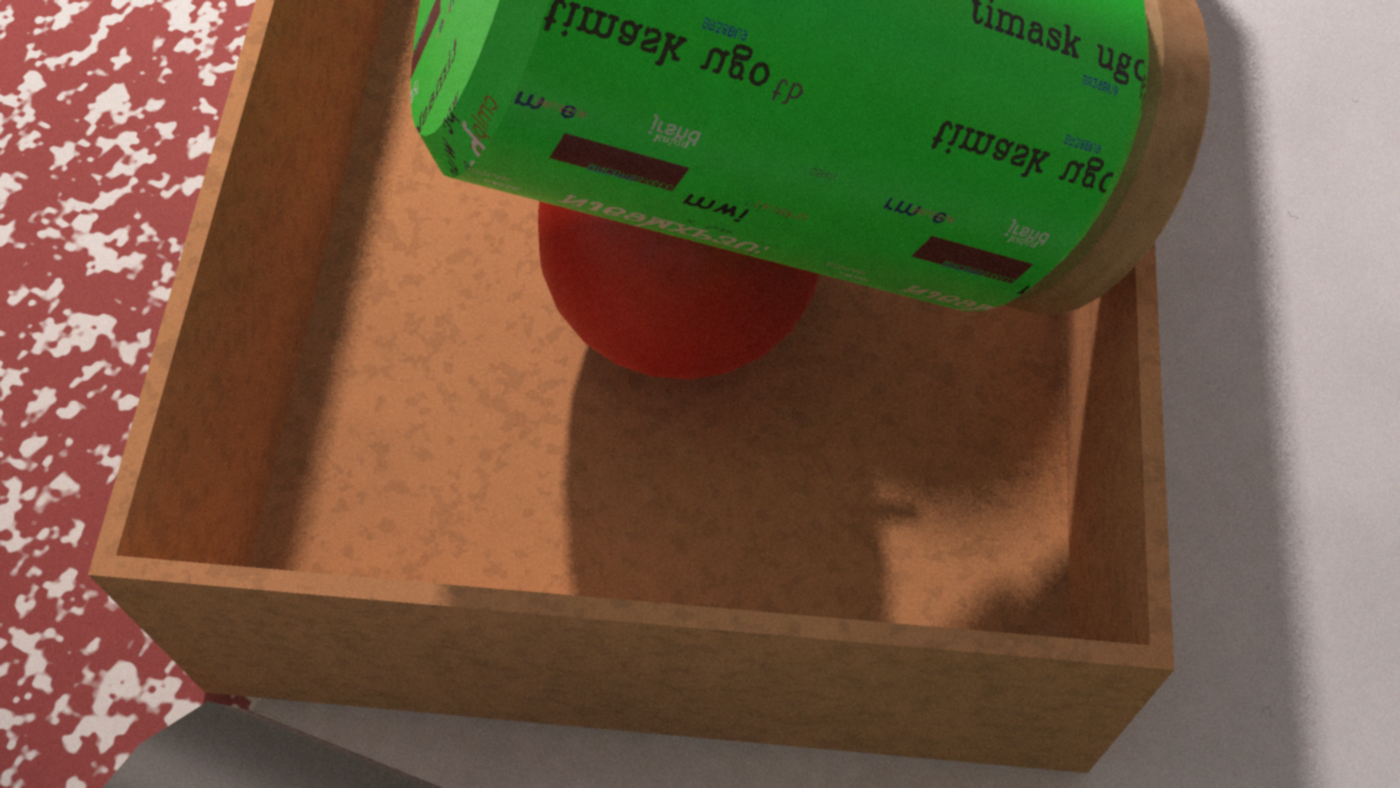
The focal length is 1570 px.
### which one is more distant the point at [507, 260] or the point at [797, 160]
A. the point at [507, 260]
B. the point at [797, 160]
A

### which one is more distant the point at [425, 4] or the point at [355, 510]
A. the point at [355, 510]
B. the point at [425, 4]
A

### distance from camera to the point at [1054, 385]?
A. 1.634 m
B. 0.798 m
C. 0.390 m
C

### Say the depth of the point at [689, 445].
A. 0.383 m
B. 0.215 m
C. 1.218 m
D. 0.683 m
A

### How far is the point at [409, 519] from me, looking through this camera?
A. 0.375 m
B. 0.225 m
C. 1.042 m
D. 0.625 m
A

